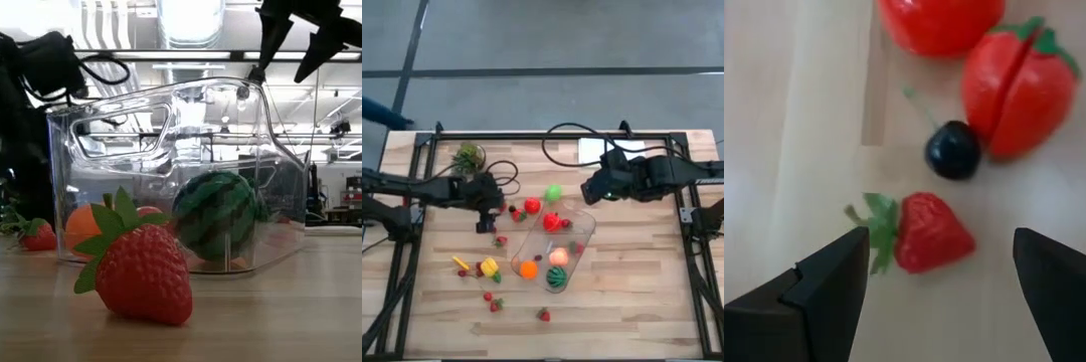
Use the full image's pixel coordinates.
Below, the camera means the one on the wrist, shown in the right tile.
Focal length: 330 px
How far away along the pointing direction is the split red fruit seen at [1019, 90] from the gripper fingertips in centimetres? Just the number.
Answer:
1.7
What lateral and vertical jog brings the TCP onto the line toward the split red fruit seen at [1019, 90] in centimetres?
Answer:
2.6 to the right, 4.8 up
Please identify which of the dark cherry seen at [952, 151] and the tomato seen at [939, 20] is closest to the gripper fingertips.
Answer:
dark cherry
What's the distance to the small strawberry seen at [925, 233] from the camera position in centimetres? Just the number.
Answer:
12.3
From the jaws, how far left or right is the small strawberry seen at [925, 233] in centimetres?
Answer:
0.5 to the left
